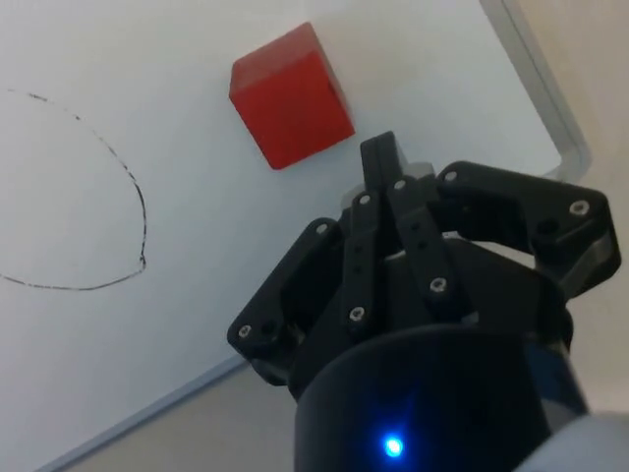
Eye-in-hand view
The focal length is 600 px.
Input: Find the true width of the red cube.
[A] 10.9 centimeters [B] 23.8 centimeters [C] 2.3 centimeters [D] 4.9 centimeters
Output: D
Input: I'd like the distance from the camera to the red cube.
[A] 73.2 centimeters [B] 46.2 centimeters [C] 29.1 centimeters
Output: C
